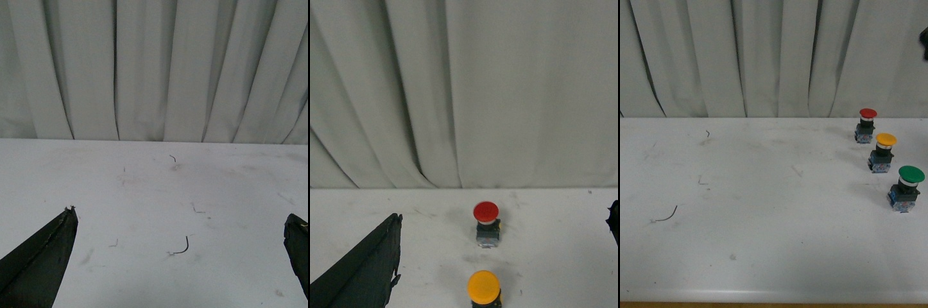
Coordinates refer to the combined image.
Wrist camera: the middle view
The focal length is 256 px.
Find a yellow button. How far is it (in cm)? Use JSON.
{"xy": [484, 288], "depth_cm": 28.0}
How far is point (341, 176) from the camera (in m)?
0.52
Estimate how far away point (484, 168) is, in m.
0.47
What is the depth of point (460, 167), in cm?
46.7
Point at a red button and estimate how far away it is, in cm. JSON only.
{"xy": [486, 223], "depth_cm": 37.1}
